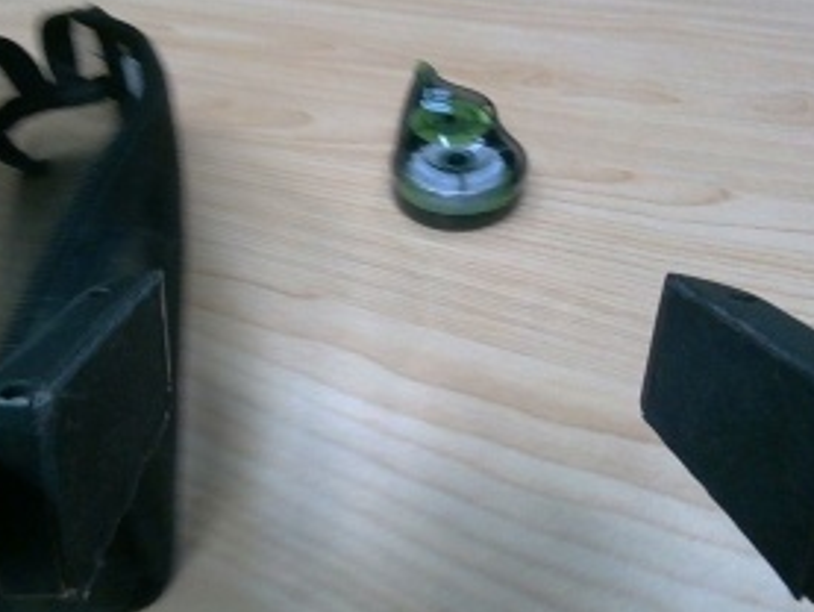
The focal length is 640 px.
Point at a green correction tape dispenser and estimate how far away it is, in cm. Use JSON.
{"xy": [459, 163], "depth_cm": 22.7}
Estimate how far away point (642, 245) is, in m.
0.213
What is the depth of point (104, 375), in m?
0.076
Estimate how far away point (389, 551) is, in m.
0.152
